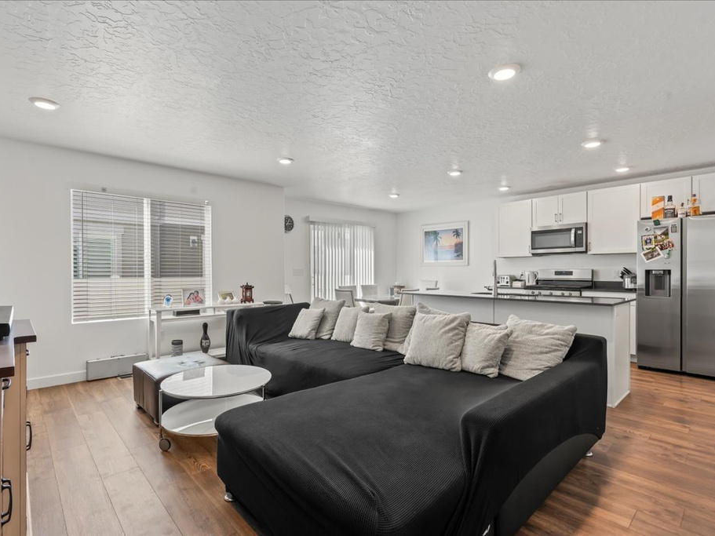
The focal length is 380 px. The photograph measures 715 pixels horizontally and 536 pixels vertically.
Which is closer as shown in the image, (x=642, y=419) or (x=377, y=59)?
(x=377, y=59)

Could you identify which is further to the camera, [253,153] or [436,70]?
[253,153]

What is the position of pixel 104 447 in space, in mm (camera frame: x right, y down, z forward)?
(-1676, 1192, 2523)

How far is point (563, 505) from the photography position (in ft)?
6.26

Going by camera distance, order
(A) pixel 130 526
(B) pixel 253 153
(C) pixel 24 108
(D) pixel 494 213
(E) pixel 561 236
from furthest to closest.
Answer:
(D) pixel 494 213, (E) pixel 561 236, (B) pixel 253 153, (C) pixel 24 108, (A) pixel 130 526

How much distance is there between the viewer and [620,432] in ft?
9.06

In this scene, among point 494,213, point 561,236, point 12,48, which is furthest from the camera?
point 494,213

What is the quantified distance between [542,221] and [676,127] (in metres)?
2.54

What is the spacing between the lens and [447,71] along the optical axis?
2374 mm

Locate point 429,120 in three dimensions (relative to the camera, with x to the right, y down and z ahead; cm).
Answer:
(60, -122, 316)

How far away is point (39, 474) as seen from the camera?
86.6 inches

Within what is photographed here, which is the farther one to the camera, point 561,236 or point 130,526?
point 561,236

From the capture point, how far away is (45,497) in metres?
1.98

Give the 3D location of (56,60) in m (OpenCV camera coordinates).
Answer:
(-1.77, -1.22, 2.25)

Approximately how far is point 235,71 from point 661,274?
495 cm

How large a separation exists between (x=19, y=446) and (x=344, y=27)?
2.40 metres

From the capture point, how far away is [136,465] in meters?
2.29

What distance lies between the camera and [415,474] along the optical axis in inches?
54.3

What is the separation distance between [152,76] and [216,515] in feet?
8.40

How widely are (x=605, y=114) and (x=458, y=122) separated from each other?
1132 mm

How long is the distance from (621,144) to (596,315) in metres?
1.76

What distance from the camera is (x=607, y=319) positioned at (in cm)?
325

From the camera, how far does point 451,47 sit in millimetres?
2120
